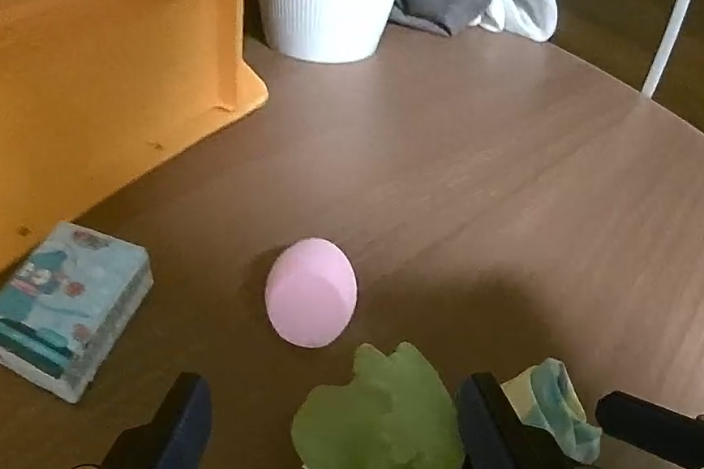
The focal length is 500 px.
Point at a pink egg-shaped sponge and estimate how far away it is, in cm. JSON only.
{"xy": [313, 291], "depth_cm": 19.1}
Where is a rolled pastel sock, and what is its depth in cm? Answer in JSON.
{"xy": [552, 405], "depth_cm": 15.4}
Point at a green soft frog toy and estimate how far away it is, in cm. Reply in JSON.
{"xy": [382, 433], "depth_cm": 14.8}
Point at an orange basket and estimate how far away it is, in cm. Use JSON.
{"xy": [17, 109], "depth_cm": 18.2}
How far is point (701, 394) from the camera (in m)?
0.205
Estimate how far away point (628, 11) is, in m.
0.448
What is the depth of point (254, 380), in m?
0.194
